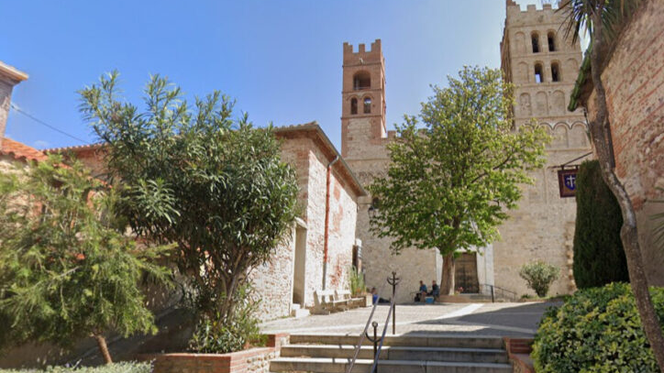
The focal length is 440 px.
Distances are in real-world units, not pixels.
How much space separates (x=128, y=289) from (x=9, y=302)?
1114 mm

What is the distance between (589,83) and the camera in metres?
8.65

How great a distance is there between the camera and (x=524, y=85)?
1052 inches

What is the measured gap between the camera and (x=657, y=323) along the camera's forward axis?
122 inches

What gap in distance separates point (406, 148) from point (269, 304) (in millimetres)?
12315

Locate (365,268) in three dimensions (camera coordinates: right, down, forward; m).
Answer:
(1.77, 4.39, 23.31)

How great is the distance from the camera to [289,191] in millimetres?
6645

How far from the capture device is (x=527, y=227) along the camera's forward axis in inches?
901

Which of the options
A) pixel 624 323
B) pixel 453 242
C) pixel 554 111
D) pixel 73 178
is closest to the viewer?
pixel 624 323

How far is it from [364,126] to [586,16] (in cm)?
2321

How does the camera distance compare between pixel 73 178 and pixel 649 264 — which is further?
pixel 649 264

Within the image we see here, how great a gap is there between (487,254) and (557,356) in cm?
1953

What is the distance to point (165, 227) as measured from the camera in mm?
6009

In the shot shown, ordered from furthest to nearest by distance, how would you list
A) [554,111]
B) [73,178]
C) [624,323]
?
[554,111], [73,178], [624,323]

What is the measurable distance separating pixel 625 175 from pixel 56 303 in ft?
26.3

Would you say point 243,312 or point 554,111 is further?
point 554,111

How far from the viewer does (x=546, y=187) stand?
928 inches

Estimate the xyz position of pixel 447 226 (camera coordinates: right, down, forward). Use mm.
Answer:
(4134, 1455, 15867)

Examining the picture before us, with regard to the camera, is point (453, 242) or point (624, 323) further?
point (453, 242)

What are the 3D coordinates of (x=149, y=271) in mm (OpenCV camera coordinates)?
(-2398, 1118, 5665)

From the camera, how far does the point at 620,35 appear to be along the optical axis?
277 inches

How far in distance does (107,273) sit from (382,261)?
19.5 m

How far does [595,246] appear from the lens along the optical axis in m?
7.45
